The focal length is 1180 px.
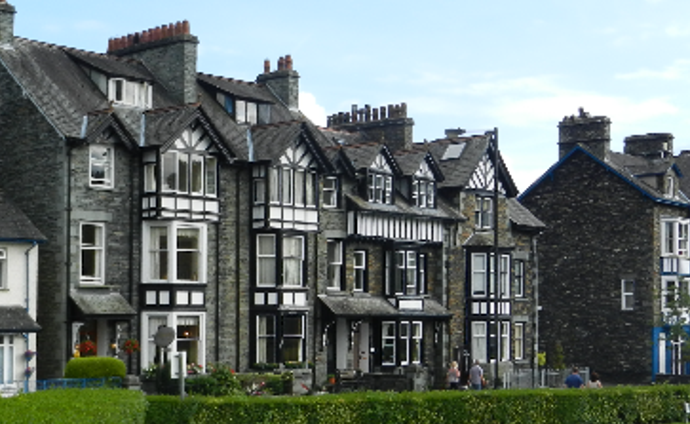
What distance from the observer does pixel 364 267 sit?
49.3 metres

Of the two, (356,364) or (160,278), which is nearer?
(160,278)

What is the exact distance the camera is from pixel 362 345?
162 ft

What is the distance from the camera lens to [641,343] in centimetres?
6084

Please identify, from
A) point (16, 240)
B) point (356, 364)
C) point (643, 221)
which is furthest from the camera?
point (643, 221)

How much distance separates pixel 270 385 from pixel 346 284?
1148 cm

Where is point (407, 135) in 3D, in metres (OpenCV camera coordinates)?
(2.91, -3.54, 54.95)

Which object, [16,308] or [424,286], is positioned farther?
[424,286]

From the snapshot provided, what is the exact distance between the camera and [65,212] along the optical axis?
3912 cm

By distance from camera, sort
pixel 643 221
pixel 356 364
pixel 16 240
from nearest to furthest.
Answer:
1. pixel 16 240
2. pixel 356 364
3. pixel 643 221

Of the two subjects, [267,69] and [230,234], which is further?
[267,69]

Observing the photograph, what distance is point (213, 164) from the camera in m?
42.2

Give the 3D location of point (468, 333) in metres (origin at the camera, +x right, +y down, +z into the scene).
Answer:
(5.64, 5.56, 54.28)

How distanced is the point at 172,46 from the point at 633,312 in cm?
2894

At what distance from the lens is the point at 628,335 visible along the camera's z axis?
61.3 meters

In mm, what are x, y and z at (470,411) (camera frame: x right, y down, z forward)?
(3502, 5577, 33245)

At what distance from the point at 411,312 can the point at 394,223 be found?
3.85 metres

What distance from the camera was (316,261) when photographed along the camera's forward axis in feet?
153

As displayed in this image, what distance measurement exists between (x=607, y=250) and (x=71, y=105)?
3224 centimetres

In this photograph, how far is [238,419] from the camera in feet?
94.2

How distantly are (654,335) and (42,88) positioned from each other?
3461cm

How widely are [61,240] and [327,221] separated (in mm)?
11949

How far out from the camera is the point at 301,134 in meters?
44.4
